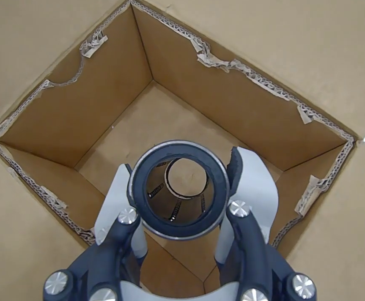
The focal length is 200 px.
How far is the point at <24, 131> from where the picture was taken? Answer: 23.6 cm
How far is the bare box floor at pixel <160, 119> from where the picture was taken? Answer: 37.0 cm
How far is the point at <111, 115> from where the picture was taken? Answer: 35.5 cm
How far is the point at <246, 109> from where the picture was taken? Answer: 26.5 cm
